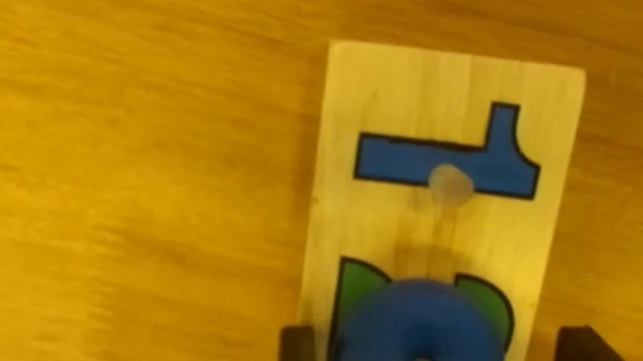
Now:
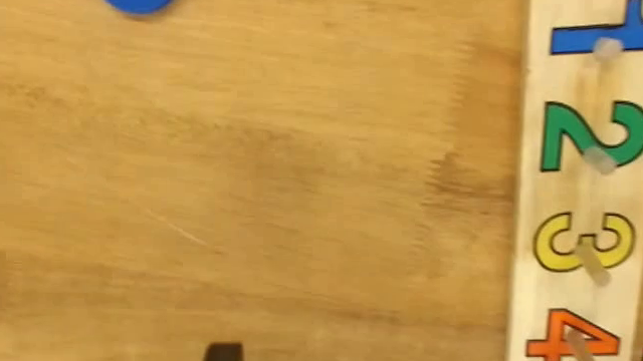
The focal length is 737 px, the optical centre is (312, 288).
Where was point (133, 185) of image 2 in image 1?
out of view
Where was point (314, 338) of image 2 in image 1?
out of view
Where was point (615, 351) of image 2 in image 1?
out of view
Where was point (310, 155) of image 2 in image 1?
out of view
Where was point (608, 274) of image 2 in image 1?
out of view
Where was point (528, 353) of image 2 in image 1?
out of view
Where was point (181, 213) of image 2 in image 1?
out of view
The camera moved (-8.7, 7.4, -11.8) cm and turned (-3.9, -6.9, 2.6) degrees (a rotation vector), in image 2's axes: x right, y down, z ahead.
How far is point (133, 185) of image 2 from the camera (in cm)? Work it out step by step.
Same point in image 1: out of view, so can't triangulate
Estimated depth ~ 32.6 cm
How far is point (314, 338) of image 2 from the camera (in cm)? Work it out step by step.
Same point in image 1: out of view, so can't triangulate
Estimated depth ~ 34.8 cm
